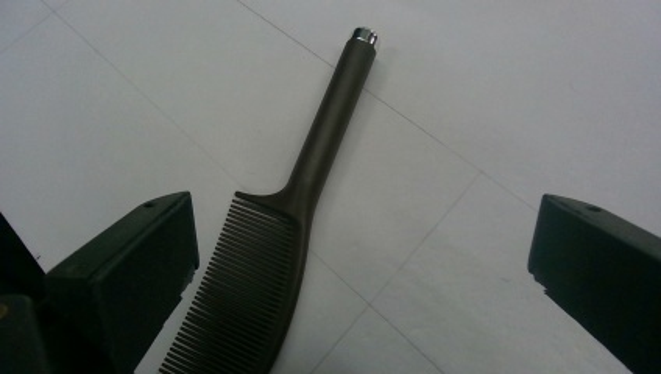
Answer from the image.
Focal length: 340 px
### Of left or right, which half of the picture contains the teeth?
left

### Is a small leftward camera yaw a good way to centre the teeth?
yes

